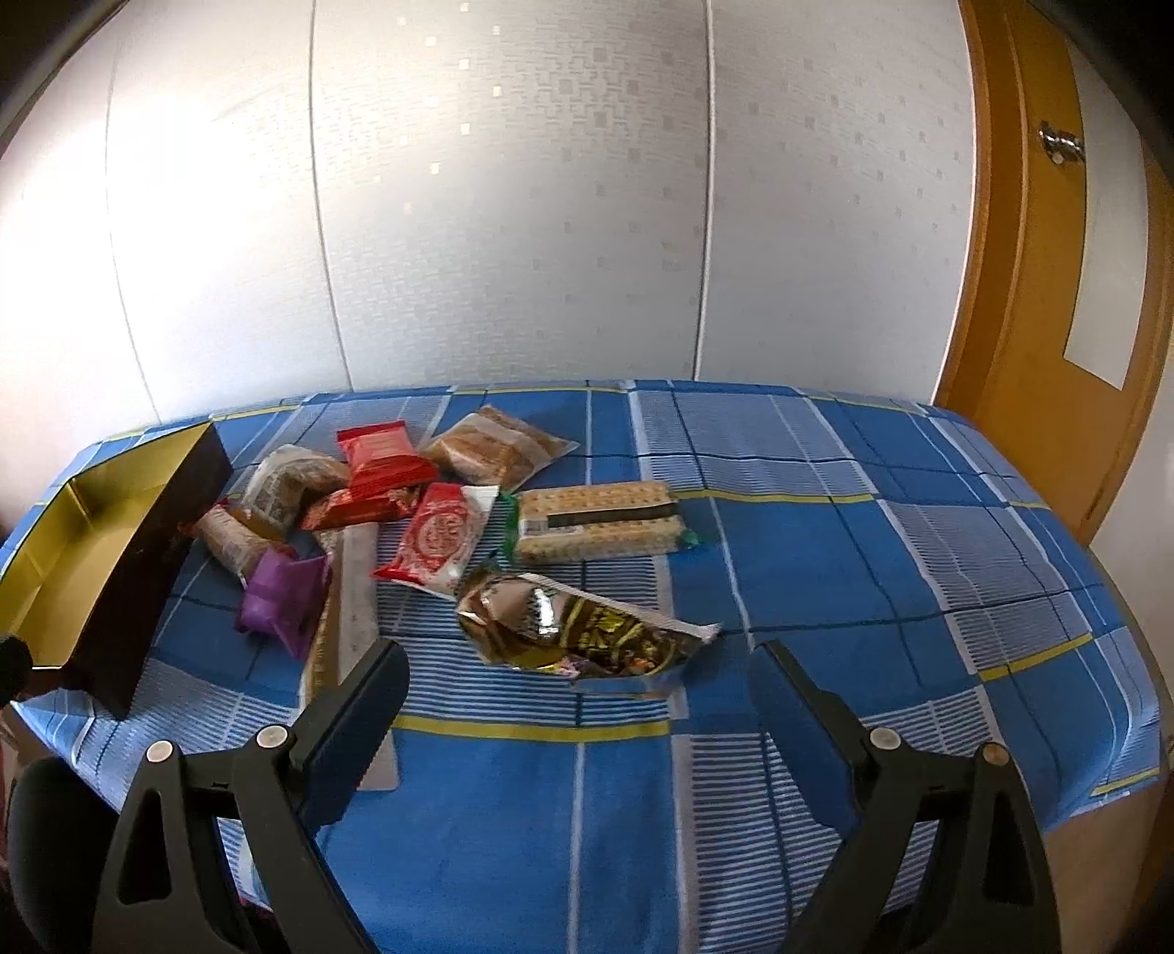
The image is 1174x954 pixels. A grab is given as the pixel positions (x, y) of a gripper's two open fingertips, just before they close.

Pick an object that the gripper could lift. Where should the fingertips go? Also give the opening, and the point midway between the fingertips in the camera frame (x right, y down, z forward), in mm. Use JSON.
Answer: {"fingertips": [[616, 720], [634, 611]], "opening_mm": 55, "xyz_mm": [20, 61, 178]}

